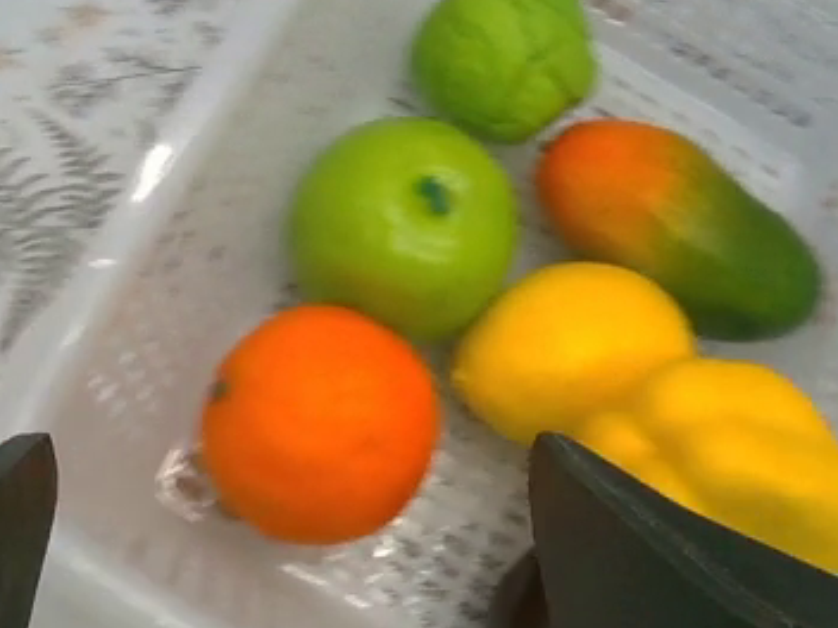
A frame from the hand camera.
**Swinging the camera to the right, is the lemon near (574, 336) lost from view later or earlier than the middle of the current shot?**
later

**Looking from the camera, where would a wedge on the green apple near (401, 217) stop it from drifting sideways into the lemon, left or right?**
right

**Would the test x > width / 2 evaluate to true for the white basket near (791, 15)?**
yes

